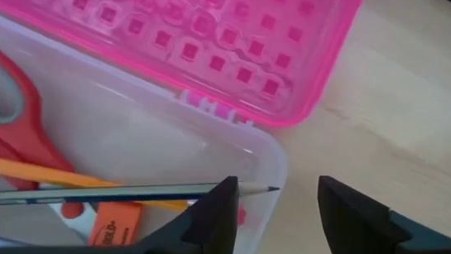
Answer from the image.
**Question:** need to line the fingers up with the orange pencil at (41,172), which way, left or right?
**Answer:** left

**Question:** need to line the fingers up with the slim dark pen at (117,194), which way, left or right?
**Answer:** left

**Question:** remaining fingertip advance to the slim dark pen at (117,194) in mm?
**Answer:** 16 mm

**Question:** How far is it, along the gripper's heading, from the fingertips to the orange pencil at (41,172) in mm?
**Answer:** 18 mm

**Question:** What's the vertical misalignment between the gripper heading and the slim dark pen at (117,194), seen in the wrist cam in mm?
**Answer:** 12 mm down

